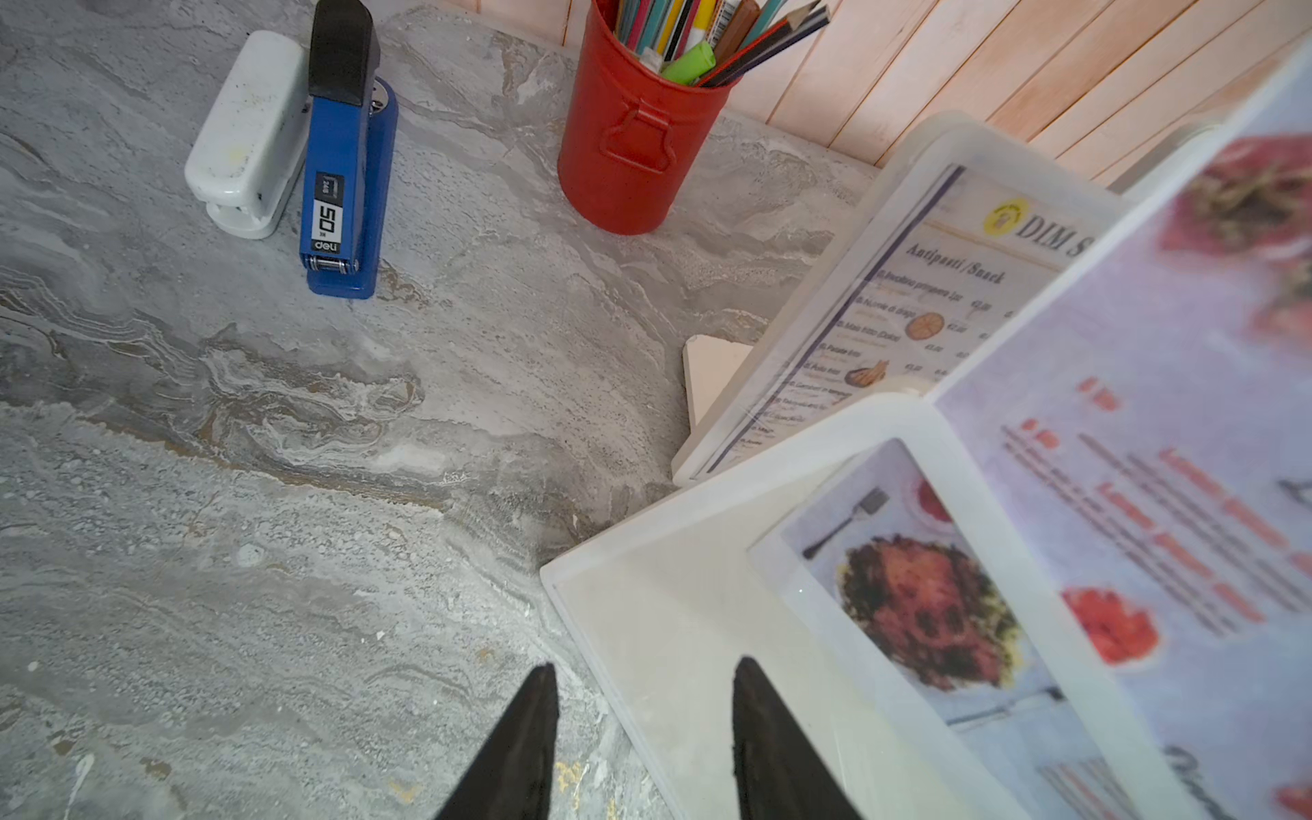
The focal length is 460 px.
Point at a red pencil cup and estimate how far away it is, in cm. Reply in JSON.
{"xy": [639, 121], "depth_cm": 25.7}
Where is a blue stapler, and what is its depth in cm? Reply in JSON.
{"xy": [352, 117], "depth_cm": 24.4}
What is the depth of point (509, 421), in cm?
27.6
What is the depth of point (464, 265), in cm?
29.4
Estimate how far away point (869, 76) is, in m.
0.425
